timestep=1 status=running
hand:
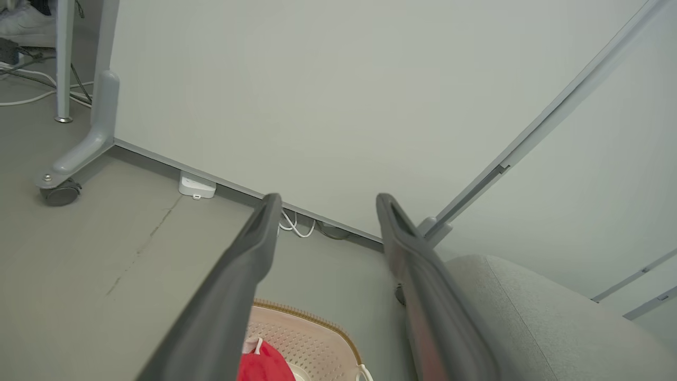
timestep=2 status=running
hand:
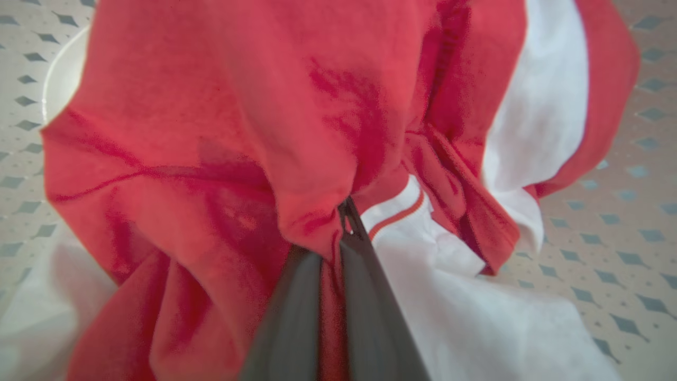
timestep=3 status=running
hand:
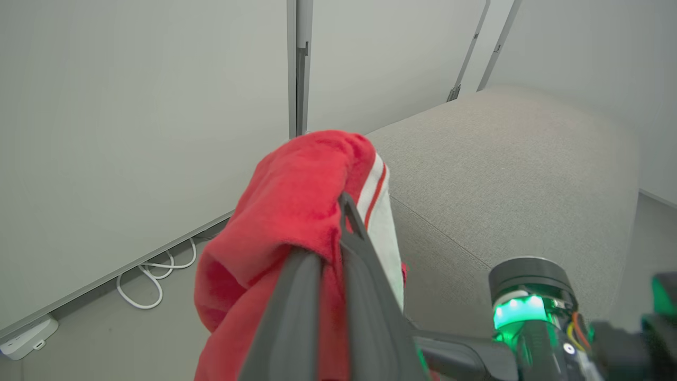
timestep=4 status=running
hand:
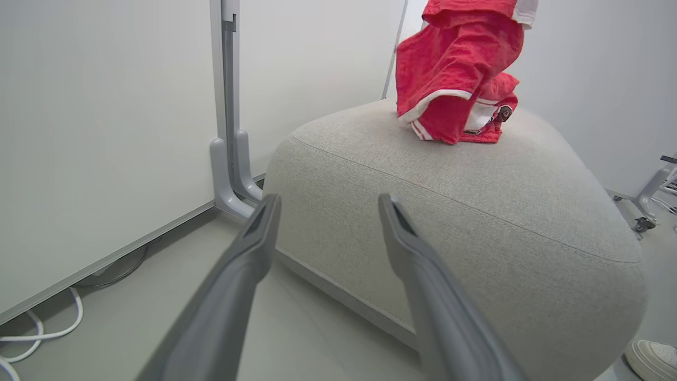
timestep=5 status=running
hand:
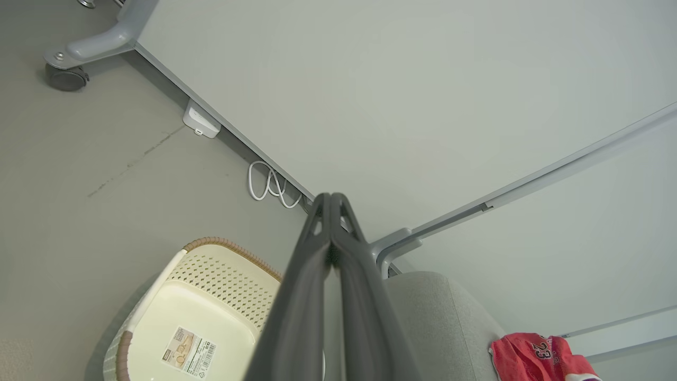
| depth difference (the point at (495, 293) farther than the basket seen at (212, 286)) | 24 inches. |
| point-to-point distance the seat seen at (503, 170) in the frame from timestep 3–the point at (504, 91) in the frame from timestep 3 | 25 inches. |
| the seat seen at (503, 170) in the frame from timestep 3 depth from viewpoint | 20 inches. |
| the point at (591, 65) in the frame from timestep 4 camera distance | 38 inches. |
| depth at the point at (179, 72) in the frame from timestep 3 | 19 inches. |
